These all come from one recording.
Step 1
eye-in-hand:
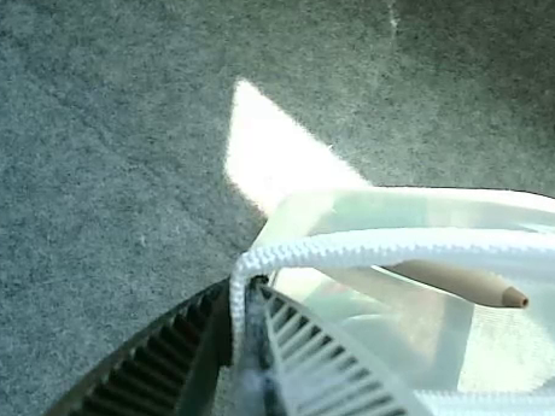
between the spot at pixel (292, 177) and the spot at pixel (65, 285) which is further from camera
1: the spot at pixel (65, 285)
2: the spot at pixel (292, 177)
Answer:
2
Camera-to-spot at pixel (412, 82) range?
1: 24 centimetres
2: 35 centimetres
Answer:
2
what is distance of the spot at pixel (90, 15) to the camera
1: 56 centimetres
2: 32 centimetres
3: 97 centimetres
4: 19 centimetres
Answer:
2
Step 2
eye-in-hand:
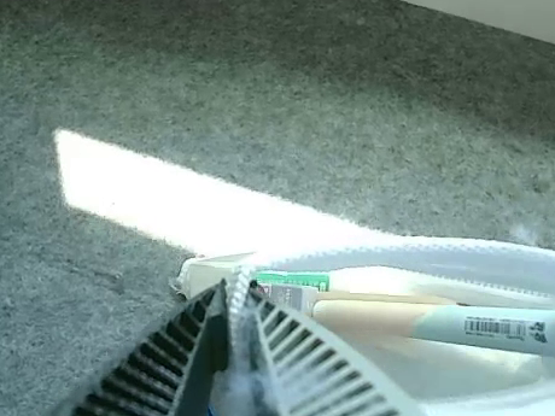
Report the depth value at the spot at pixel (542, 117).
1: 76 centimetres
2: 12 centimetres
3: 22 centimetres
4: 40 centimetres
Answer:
4
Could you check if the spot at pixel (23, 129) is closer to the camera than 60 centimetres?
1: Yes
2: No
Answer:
1
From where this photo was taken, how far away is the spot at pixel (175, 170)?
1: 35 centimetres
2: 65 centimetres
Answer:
1
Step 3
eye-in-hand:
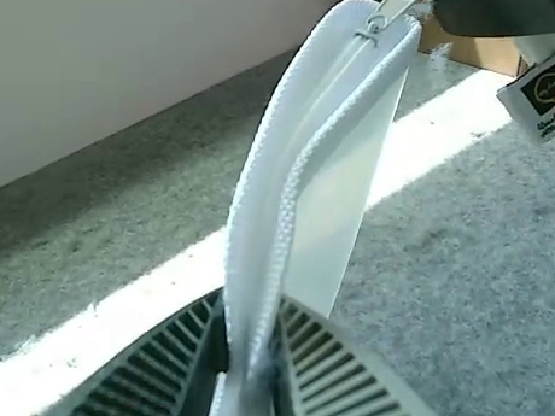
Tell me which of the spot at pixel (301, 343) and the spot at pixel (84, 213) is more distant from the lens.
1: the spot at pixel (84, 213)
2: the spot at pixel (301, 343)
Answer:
1
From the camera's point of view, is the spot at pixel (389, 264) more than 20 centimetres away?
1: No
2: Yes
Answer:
2
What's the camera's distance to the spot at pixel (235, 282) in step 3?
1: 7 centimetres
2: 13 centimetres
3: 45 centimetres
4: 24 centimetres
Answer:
2
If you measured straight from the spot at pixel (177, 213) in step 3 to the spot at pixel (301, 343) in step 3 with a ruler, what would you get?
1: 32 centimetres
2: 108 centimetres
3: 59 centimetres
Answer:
1
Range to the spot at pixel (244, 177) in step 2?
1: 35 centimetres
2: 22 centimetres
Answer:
1
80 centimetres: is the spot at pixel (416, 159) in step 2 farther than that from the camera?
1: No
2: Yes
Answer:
1
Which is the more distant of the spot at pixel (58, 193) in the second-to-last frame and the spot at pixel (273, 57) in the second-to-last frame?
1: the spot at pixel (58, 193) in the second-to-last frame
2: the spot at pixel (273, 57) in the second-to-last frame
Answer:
2
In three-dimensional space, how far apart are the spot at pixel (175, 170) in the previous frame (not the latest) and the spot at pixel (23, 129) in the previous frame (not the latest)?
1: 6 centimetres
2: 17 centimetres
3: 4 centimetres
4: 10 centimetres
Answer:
4
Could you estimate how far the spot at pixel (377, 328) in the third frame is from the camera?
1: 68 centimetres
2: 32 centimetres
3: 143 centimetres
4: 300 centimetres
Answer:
2
